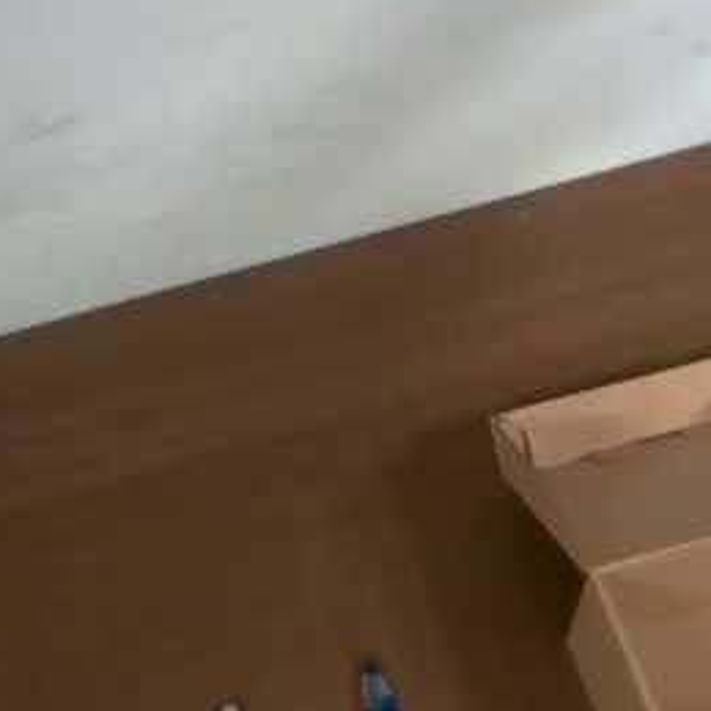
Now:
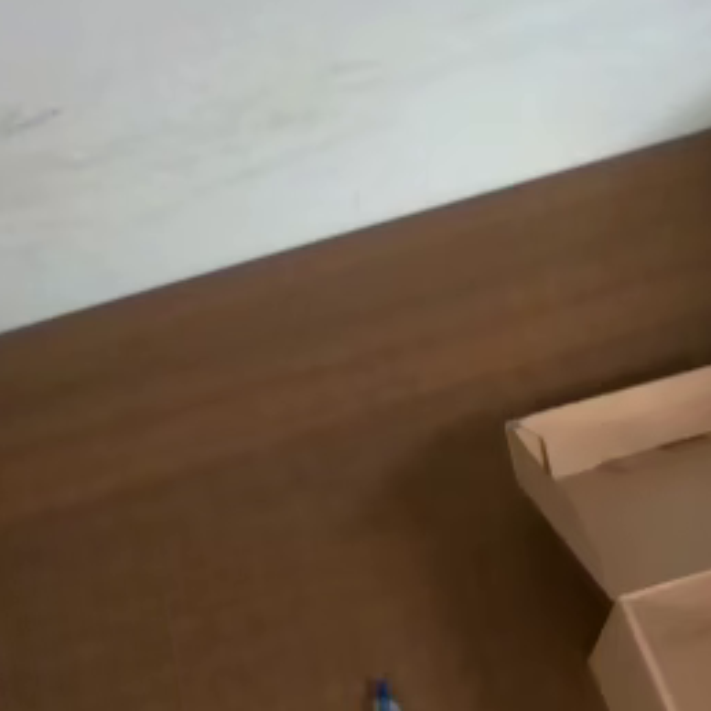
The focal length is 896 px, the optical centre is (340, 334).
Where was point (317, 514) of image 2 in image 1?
[311, 503]
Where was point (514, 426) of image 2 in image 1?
[499, 421]
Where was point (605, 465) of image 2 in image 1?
[584, 457]
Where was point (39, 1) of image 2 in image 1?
[62, 16]
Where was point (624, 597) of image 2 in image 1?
[596, 570]
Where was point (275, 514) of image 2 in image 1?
[272, 502]
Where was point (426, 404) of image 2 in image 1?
[417, 402]
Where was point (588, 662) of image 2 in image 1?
[566, 641]
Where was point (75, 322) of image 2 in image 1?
[84, 322]
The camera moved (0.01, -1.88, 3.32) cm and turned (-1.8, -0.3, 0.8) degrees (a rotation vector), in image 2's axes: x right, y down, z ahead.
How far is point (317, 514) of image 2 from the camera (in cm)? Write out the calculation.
Match in image 1: (311, 503)
Lens distortion: small
Corrected for the turn = (311, 503) rotated by (1.8, 0.3, -0.8) degrees = (318, 474)
Shift in y = 474 - 514 = -40 px
Pixels from centre = 474 - 334 = 140 px
Depth = (focal length · move down - pixels from centre · move ahead) / shift = (896 · (-1.88) - 140 · 3.32) / (-40) = (-1684.48 - 464.8) / (-40) = -2149.28 / (-40) = 53.7 cm
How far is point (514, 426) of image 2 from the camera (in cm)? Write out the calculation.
Match in image 1: (499, 421)
Lens distortion: small
Corrected for the turn = (499, 421) rotated by (1.8, 0.3, -0.8) degrees = (504, 390)
Shift in y = 390 - 426 = -36 px
Pixels from centre = 390 - 334 = 56 px
Depth = (focal length · move down - pixels from centre · move ahead) / shift = (896 · (-1.88) - 56 · 3.32) / (-36) = (-1684.48 - 185.92) / (-36) = -1870.4 / (-36) = 52.0 cm
